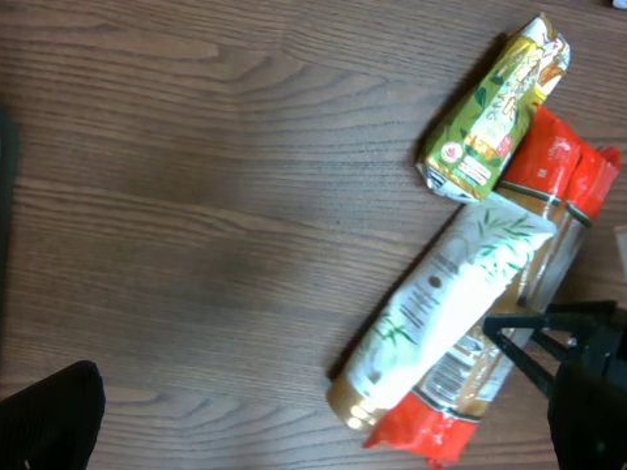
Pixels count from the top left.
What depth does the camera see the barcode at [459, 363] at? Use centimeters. Somewhere near 32.4 centimeters.
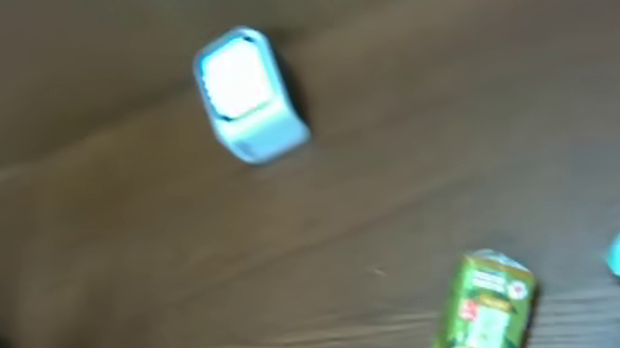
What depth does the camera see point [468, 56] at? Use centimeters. Somewhere near 57.1 centimeters.
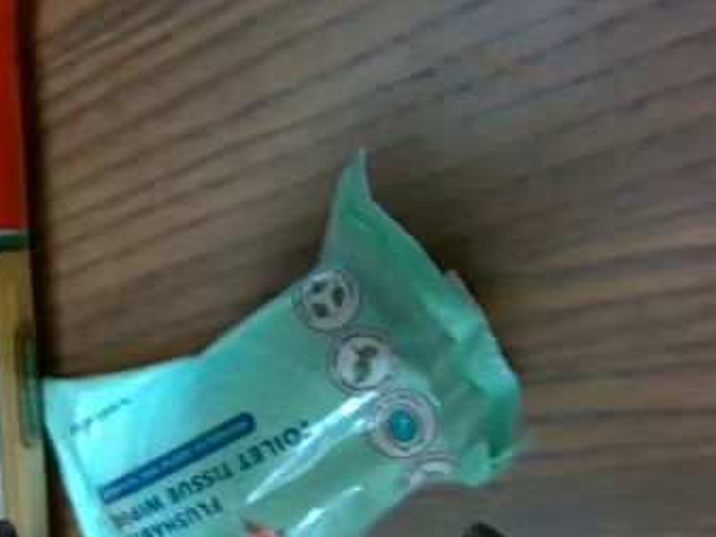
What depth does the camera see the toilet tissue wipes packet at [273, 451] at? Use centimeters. Somewhere near 14.6 centimeters.
